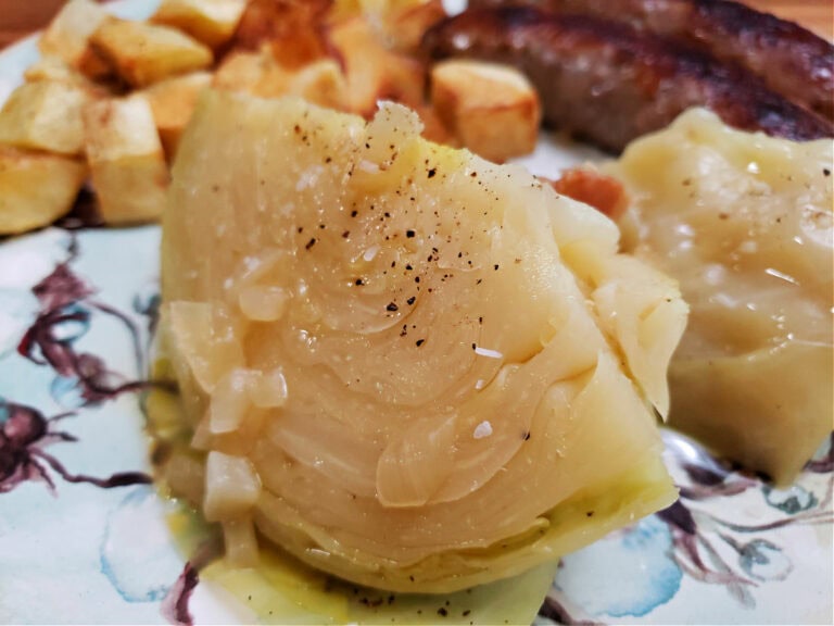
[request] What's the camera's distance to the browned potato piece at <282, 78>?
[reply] around 297 mm
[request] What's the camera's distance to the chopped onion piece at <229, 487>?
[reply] around 203 mm
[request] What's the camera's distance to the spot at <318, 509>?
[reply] around 200 mm
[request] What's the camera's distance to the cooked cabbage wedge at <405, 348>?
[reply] around 197 mm
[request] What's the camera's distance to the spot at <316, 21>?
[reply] around 313 mm
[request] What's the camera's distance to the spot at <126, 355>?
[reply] around 240 mm
